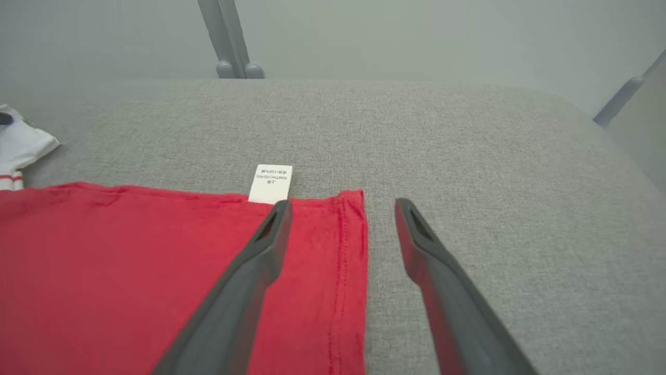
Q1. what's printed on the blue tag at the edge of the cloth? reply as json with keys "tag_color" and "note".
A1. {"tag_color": "white", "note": "the tag is white, not blue, and its small dark print is too hard to read here"}

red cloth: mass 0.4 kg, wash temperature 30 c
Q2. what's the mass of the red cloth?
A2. the red cloth's mass is 0.4 kg.

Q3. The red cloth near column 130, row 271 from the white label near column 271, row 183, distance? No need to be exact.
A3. 0.10 meters

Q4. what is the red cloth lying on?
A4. it's lying on the grey textured surface.

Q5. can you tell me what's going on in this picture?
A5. a gripper's two dark fingers reach over a grey surface where a red cloth with a small white tag is lying, with a bit of something white at the left edge.

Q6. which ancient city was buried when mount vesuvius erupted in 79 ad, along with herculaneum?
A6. that was pompeii.

